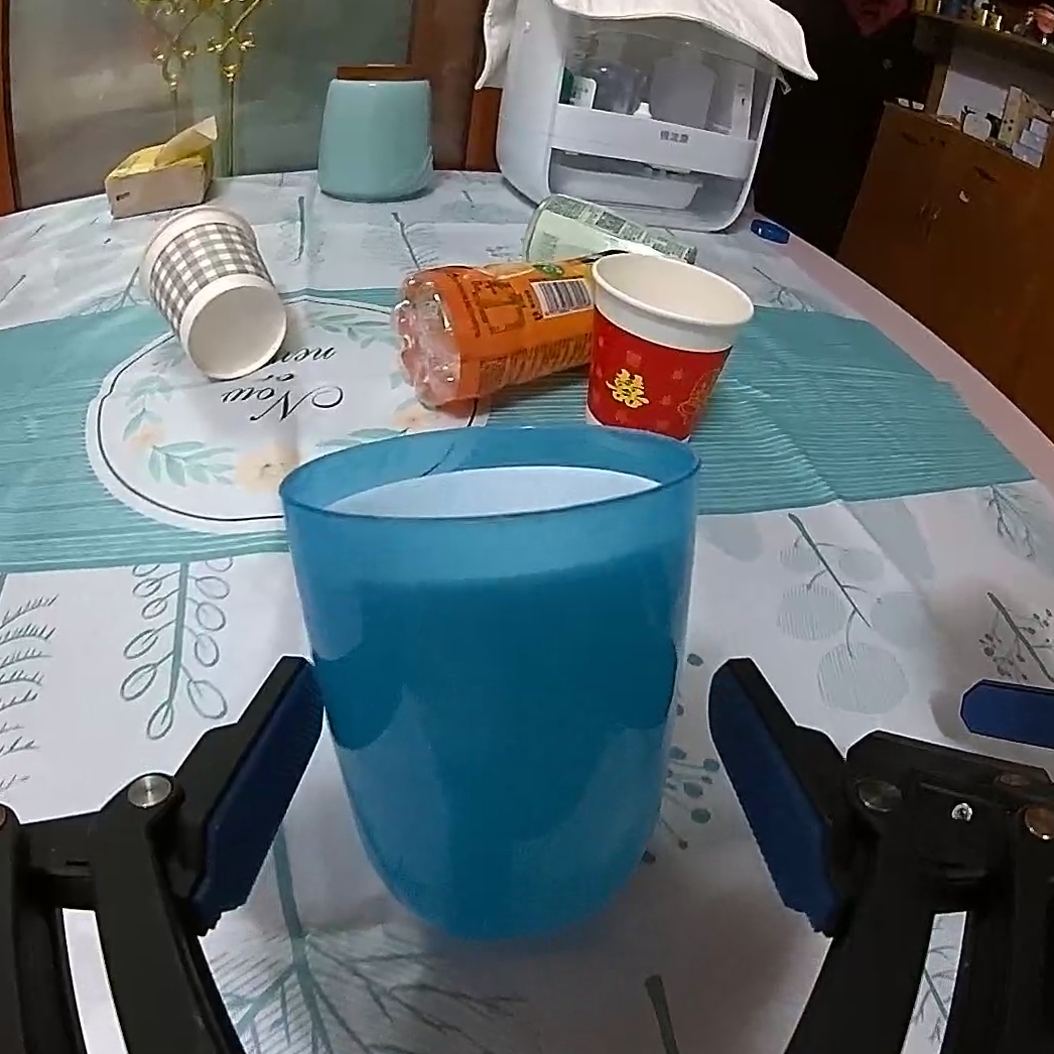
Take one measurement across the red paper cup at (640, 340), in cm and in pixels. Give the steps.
True size ≈ 5.7 cm
Opposite edges: (592, 332), (727, 357)
Apparent size = sqrt((727 - 592)^2 + (357 - 332)^2) = 137 px
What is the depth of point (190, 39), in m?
0.49
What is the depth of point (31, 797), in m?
0.12
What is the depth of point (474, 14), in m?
0.58
